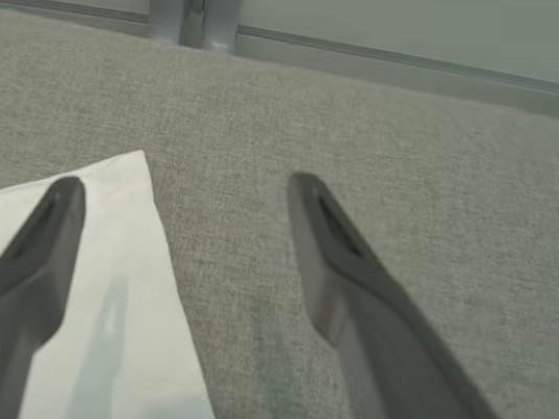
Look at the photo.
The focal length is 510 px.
**i need the depth for pixel [240, 393]
(in millimetres) Digits only.**
164

**Let me know how far beyond pixel [137, 270] pixel [306, 148] sits along the viewing direction. (in millimetres) Digits only.**
40

**From the camera, how far is pixel [100, 370] (millimetres)? Digits only.**
158

**Pixel [361, 206] is how far from the camera (millimetres)? Digits only.**
205

**How far is pixel [264, 177] from me, looking through this camera (millimetres)? Digits only.**
201

**What distance separates pixel [263, 238] from the camera (millimetres)? Digits only.**
188

